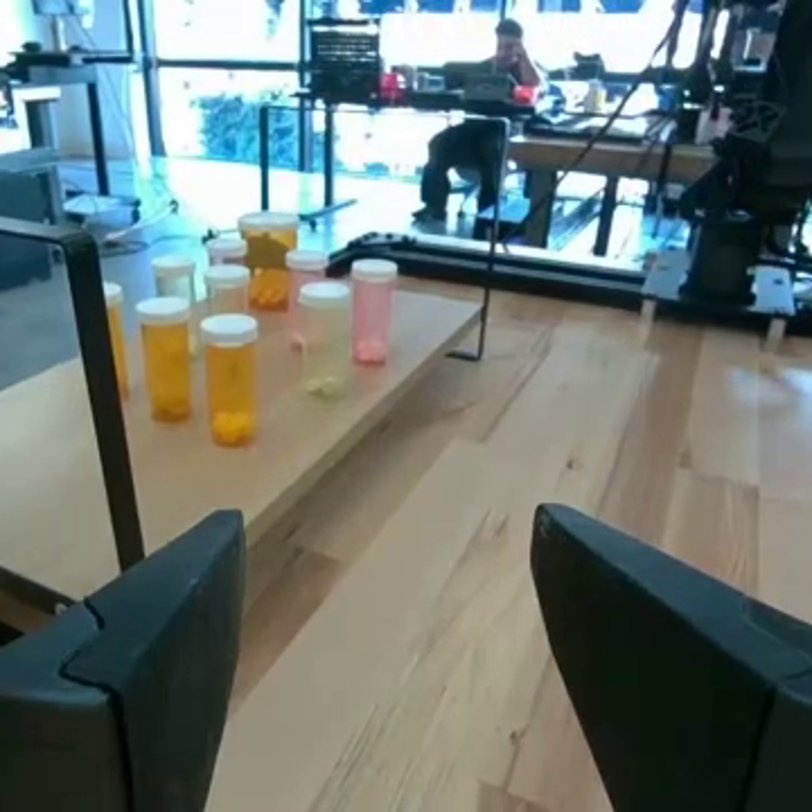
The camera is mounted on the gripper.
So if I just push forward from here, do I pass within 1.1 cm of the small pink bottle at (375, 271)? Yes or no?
No
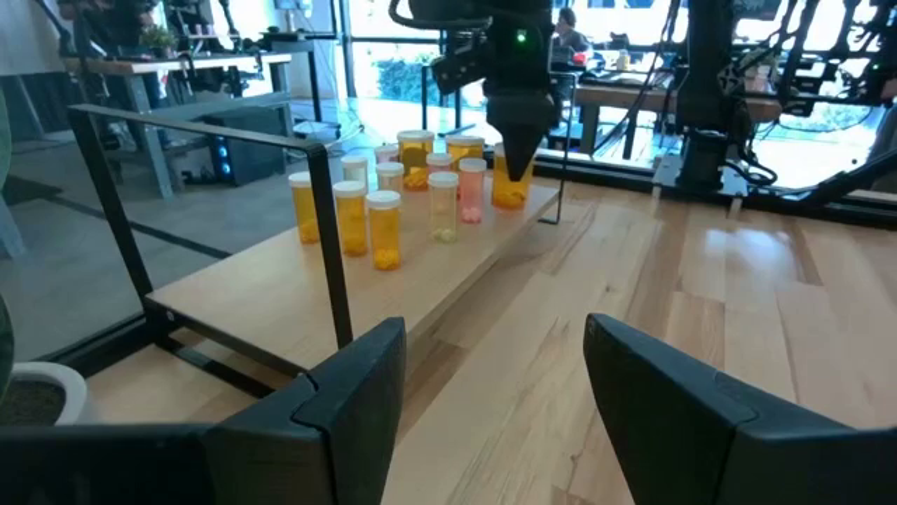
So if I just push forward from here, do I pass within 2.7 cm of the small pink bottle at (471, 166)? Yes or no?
Yes
